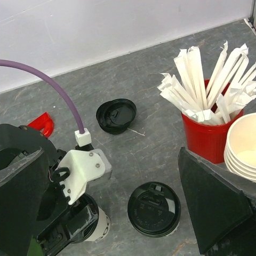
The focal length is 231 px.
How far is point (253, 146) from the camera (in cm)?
38.8
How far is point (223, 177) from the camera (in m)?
0.096
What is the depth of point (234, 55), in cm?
36.8
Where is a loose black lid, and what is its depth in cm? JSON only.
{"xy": [116, 115], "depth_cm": 60.5}
